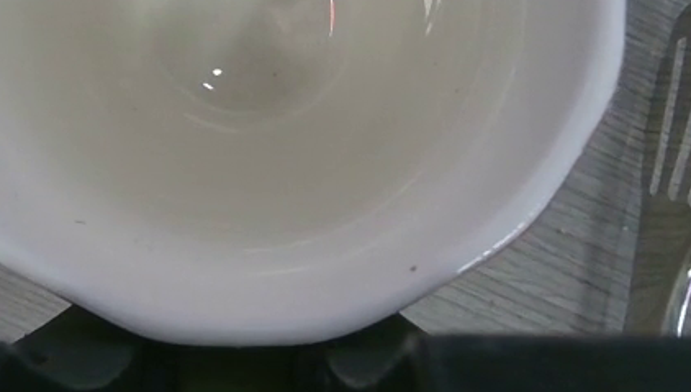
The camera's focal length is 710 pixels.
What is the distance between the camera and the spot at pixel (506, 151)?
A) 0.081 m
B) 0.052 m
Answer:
A
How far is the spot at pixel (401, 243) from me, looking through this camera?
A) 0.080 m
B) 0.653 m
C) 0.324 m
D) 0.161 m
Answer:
A
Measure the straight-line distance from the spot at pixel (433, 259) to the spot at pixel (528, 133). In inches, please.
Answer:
0.7 in.
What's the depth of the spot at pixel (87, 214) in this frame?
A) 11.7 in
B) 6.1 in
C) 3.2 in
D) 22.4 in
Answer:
C
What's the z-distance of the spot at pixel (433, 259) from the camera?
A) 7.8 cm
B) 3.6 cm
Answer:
A
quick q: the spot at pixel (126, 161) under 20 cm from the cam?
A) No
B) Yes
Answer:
B
